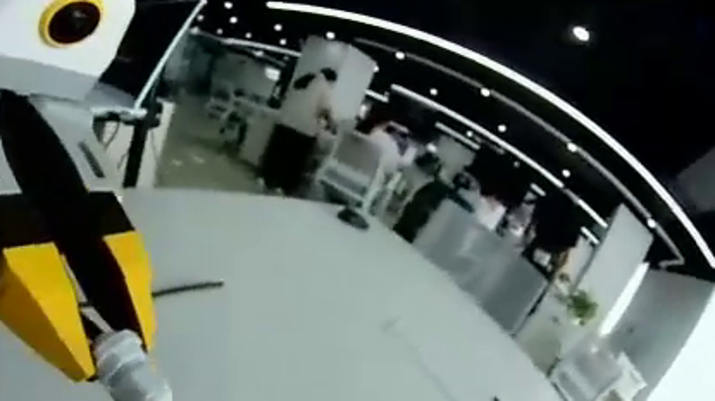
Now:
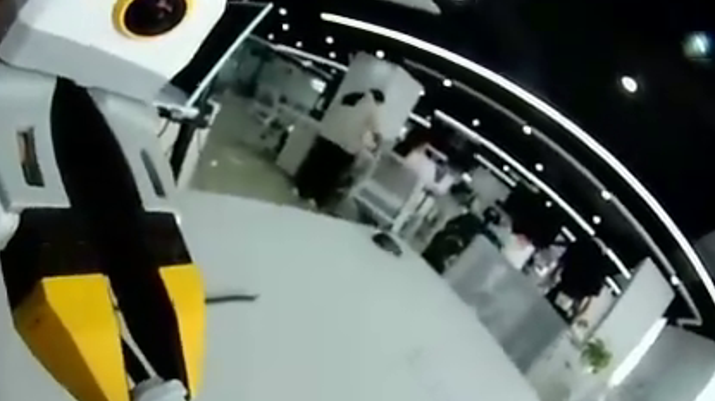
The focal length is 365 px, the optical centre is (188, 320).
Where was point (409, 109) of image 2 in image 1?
[364, 86]
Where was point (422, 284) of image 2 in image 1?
[394, 255]
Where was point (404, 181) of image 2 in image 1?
[367, 157]
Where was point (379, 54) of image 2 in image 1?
[330, 35]
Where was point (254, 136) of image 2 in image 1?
[213, 132]
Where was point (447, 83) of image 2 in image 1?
[399, 56]
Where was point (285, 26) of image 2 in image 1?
[233, 19]
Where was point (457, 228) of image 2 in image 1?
[426, 197]
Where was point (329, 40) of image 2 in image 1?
[278, 27]
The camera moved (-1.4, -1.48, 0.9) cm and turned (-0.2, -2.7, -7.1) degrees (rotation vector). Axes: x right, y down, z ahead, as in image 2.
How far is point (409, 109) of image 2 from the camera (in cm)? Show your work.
In image 1: (364, 86)
Lens distortion: too large to triangulate
Depth ≈ 366.0 cm
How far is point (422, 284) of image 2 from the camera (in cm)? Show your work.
In image 1: (394, 255)
Lens distortion: too large to triangulate
Depth ≈ 82.1 cm
